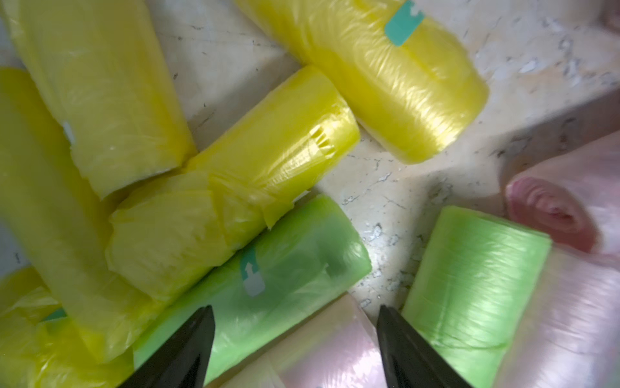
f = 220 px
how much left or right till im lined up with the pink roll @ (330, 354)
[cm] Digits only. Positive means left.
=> -1.7
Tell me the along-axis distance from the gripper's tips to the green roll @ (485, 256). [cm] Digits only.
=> 2.0
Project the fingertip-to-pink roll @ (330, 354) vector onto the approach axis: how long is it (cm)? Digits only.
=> 0.6
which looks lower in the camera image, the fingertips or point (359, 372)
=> point (359, 372)
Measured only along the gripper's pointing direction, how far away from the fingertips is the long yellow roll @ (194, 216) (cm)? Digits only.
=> 2.1
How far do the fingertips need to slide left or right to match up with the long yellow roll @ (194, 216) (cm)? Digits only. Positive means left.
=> 4.7
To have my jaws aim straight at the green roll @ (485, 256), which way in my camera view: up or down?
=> up
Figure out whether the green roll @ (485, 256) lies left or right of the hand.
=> right
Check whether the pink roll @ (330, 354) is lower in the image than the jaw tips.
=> yes
